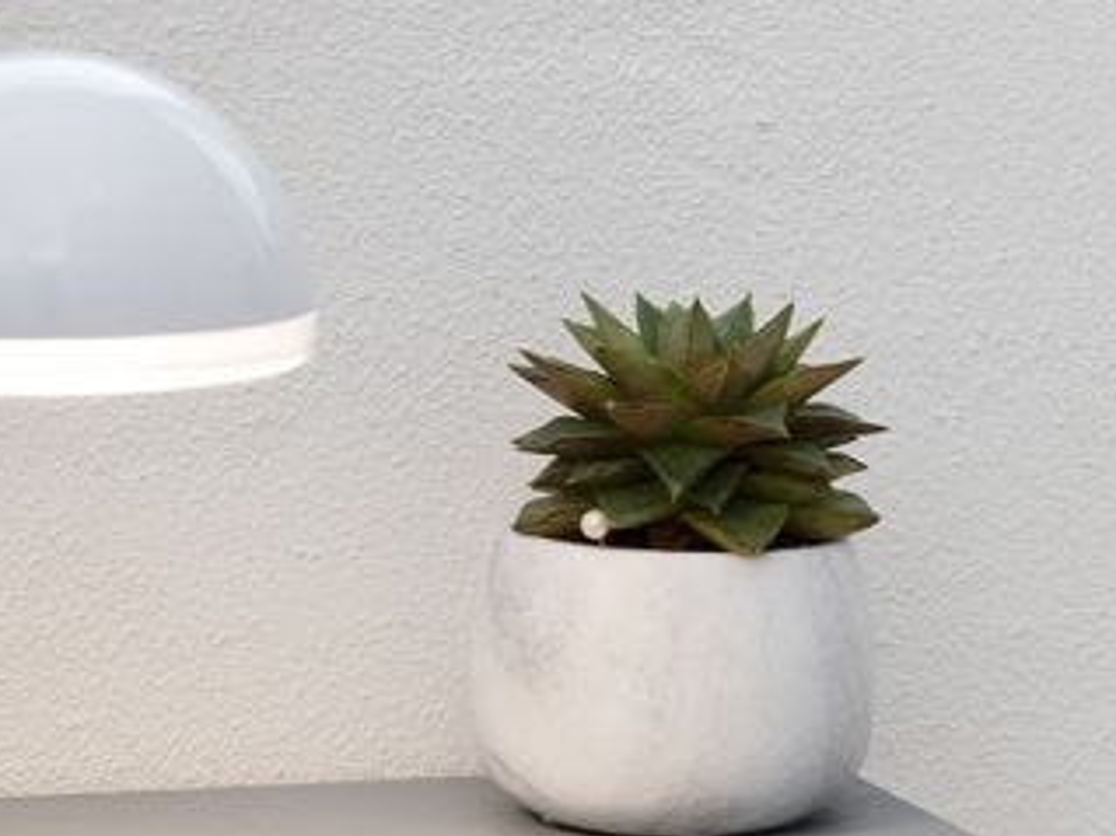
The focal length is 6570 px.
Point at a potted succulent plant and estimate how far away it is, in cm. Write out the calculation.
Location: (676, 578)
Edge pixels: (648, 830), (711, 313)
Apparent span = sqrt((711 - 648)**2 + (830 - 313)**2) = 521 px
Actual span ~ 12.1 cm
Depth = focal length * actual span / apparent span = 6570 * 12.1 / 521 = 152.6 cm
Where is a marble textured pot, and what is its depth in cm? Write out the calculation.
Location: (669, 683)
Edge pixels: (474, 680), (872, 690)
Apparent span = sqrt((872 - 474)**2 + (690 - 680)**2) = 398 px
Actual span ~ 9.2 cm
Depth = focal length * actual span / apparent span = 6570 * 9.2 / 398 = 151.9 cm
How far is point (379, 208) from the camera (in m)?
1.595
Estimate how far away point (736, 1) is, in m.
1.608
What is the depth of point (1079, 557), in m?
1.671
